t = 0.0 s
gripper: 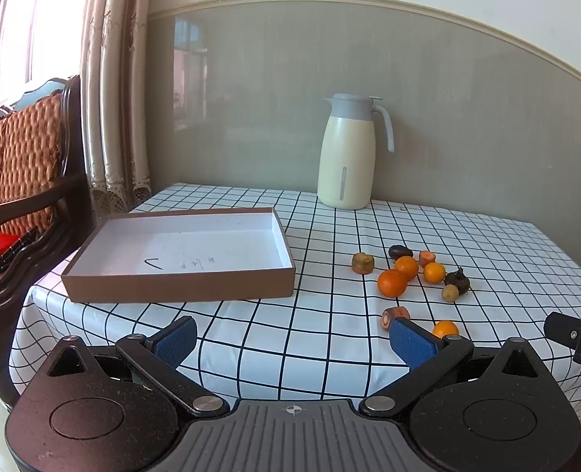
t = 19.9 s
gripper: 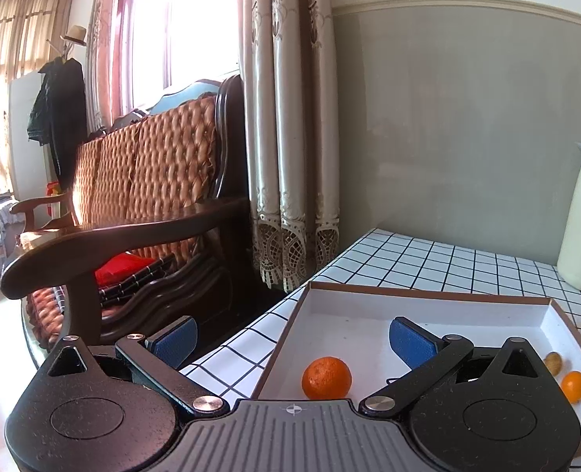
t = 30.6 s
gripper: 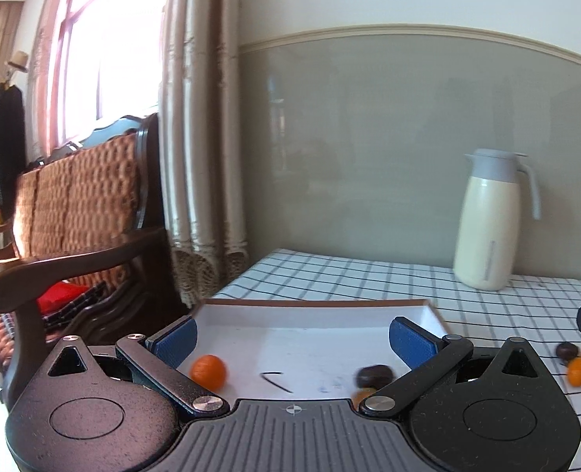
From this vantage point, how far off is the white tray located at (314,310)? 15.4 in
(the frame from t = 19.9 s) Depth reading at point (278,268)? 26.7 in
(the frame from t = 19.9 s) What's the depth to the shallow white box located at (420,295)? 12.1 in
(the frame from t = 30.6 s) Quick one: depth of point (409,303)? 15.0 in
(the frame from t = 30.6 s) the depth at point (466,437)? 1.6 in
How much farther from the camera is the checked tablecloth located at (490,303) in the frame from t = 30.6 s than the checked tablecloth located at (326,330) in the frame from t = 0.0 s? 4.0 in
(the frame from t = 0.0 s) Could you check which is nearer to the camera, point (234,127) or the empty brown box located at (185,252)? the empty brown box located at (185,252)
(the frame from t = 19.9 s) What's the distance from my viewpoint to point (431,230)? 23.1 in
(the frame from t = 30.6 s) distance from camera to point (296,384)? 11.6 in
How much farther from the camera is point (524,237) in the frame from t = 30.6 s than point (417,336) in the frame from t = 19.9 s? 15.9 in
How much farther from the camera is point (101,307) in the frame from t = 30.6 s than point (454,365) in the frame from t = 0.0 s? 21.5 in
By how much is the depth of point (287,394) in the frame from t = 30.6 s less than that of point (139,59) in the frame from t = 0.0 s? 13.6 in
